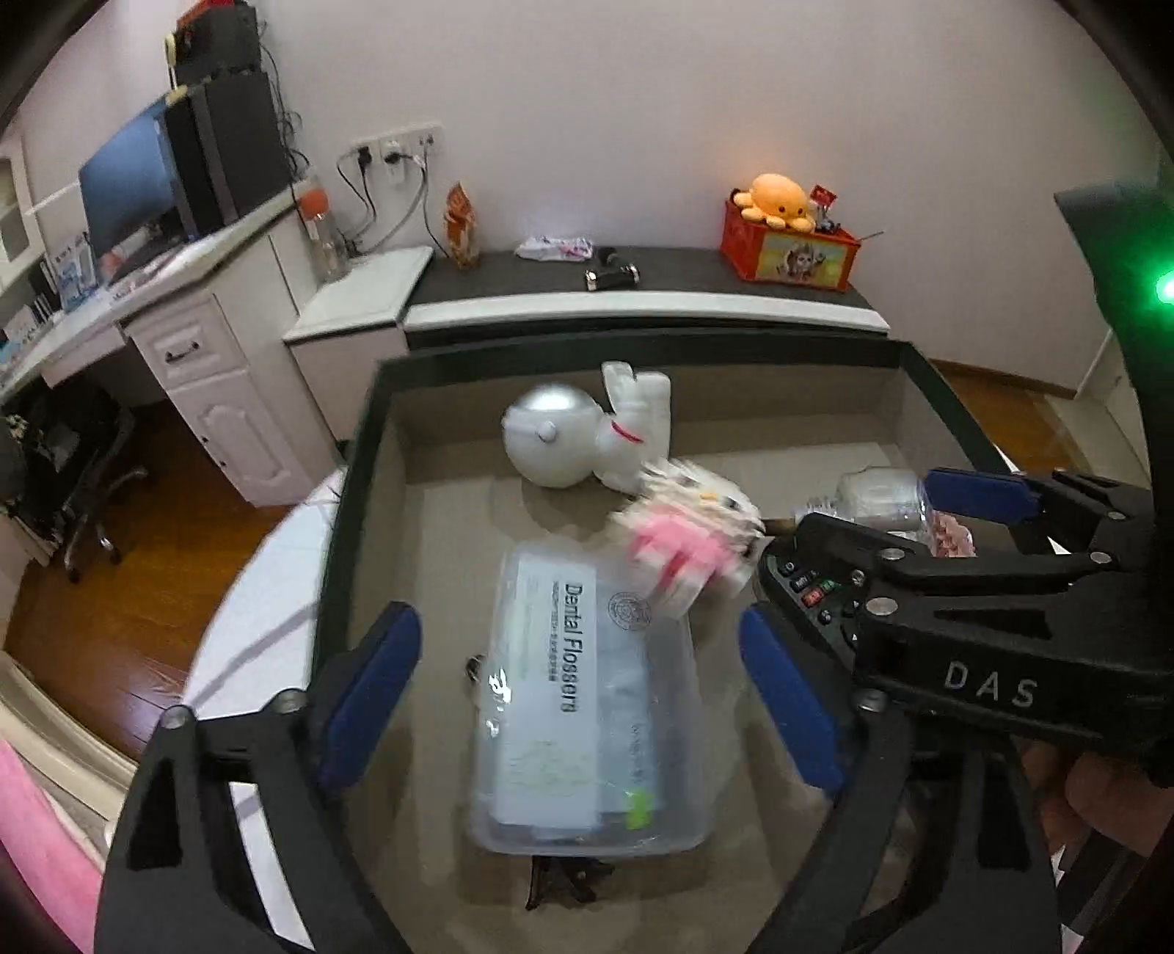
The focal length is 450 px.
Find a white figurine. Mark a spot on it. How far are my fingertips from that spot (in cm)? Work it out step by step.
Where the fingertips would meet: at (575, 601), depth: about 13.1 cm
White figurine: at (560, 435), depth: about 16.9 cm
Forward = object depth - fingertip depth = 16.9 - 13.1 = 3.8 cm
Right of the fingertips: about -0.6 cm
Down from the fingertips: about -5.3 cm
Distance = sqrt(forward^2 + right^2 + down^2) = sqrt(3.8^2 + (-0.6)^2 + (-5.3)^2) = 6.5 cm
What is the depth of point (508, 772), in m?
0.093
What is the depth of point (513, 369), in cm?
19.1
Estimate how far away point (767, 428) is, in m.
0.223
